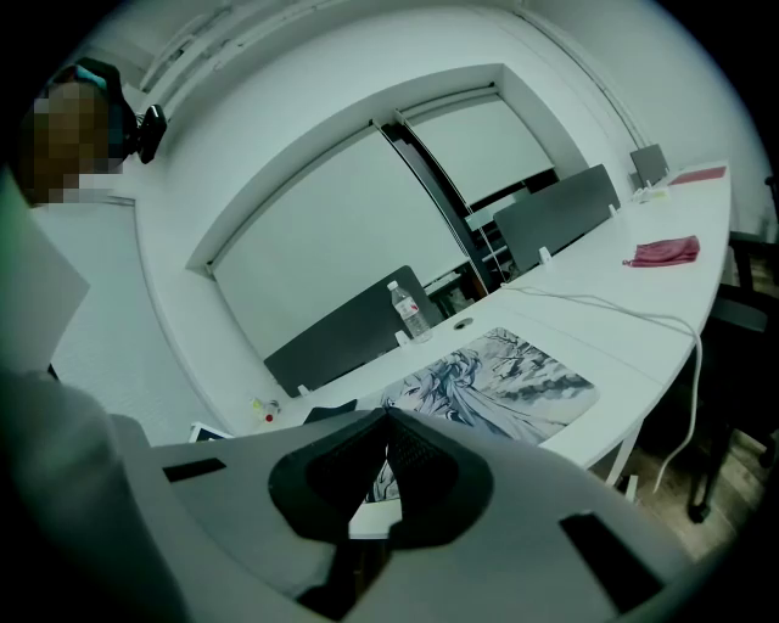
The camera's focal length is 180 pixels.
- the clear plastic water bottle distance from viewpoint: 0.582m.
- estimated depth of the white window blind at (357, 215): 0.778m.
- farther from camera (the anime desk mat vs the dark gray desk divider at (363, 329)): The dark gray desk divider.
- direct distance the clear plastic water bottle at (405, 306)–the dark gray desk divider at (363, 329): 0.204m.
